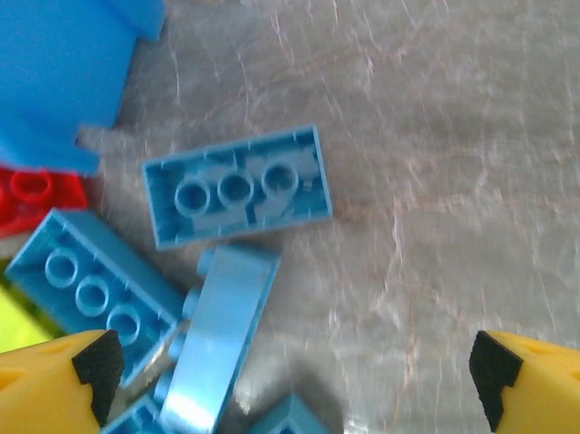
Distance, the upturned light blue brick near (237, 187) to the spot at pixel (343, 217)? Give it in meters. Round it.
0.04 m
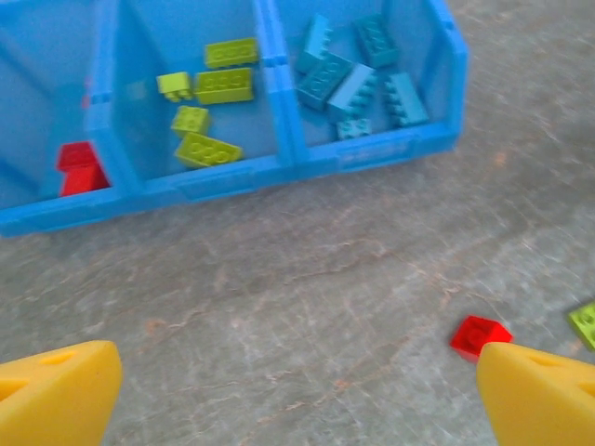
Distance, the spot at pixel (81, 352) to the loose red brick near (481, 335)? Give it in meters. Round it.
0.29 m
